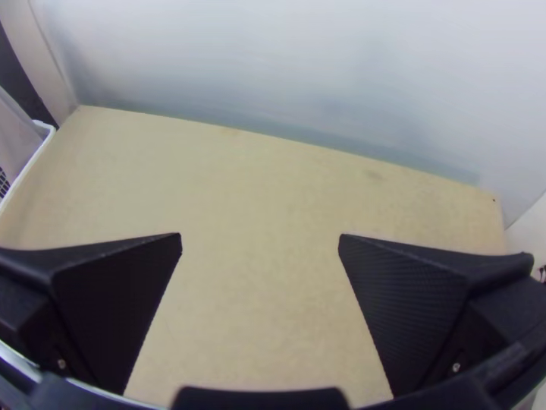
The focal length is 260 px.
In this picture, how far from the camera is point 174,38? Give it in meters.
0.504 meters.
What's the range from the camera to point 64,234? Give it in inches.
16.3 inches or so.
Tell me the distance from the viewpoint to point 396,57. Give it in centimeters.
39.2 centimeters.
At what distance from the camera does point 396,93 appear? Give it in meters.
Approximately 0.459 meters.
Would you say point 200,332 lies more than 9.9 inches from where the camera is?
yep
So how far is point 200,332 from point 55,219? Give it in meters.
They're about 0.417 meters apart.
